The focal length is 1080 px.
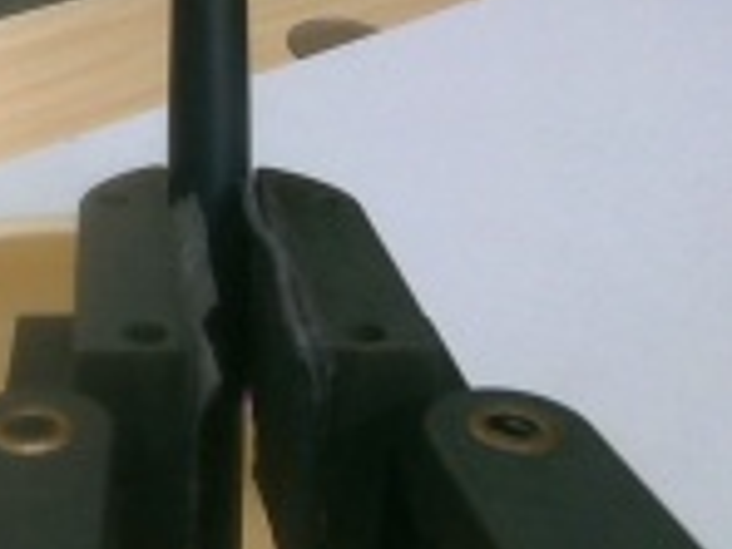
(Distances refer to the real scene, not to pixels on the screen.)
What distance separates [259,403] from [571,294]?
23.6 centimetres

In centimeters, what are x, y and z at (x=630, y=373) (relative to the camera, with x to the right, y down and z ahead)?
(6.4, 2.4, 29.9)

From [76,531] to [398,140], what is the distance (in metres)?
0.30

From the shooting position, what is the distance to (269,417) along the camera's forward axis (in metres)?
0.09

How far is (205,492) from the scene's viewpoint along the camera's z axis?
9.2 cm

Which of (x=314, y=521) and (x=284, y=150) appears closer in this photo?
(x=314, y=521)

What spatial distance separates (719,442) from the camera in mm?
289

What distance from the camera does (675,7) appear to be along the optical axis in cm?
48.0

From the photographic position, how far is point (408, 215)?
0.33m

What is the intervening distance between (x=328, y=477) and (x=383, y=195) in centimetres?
25.7

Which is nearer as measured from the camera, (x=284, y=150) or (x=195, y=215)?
(x=195, y=215)

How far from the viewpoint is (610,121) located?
39.7cm

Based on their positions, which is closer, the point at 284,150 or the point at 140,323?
the point at 140,323

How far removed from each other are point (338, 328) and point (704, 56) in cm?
40.3

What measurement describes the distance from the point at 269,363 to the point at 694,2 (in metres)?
0.44

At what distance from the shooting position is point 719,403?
0.981 ft

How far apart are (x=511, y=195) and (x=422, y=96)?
5.5 centimetres

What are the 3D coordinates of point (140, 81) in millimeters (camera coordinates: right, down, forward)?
(-82, -70, 383)

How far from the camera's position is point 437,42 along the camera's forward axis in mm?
415

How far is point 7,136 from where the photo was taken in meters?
0.34

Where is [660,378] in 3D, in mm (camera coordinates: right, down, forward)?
(72, 26, 301)
